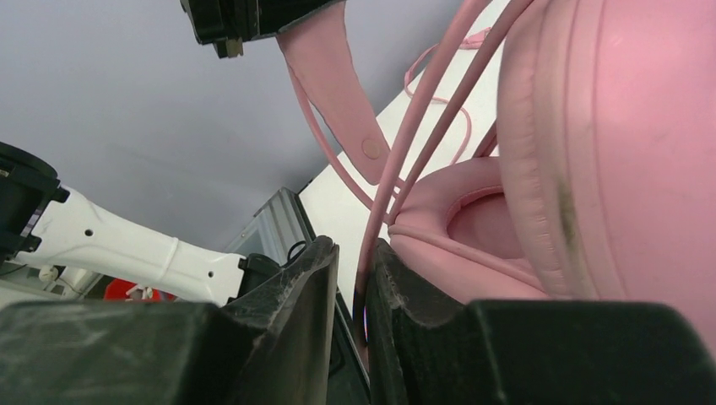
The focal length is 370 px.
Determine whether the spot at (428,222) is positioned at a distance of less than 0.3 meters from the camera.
yes

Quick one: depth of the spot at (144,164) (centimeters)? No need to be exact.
61

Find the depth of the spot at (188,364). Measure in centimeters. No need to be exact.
3

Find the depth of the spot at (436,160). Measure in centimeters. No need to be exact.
52

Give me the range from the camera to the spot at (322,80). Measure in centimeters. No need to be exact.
19

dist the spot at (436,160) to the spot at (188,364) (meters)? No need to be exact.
0.51

